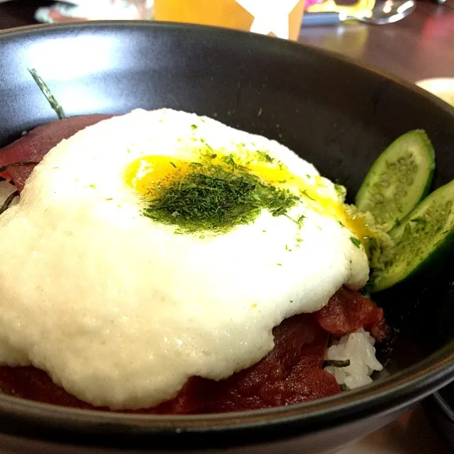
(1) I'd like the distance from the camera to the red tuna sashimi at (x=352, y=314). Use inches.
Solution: approximately 8.2 in
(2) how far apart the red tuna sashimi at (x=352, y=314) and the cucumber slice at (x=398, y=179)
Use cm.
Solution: approximately 5.0 cm
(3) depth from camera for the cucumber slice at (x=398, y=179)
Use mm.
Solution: approximately 234 mm
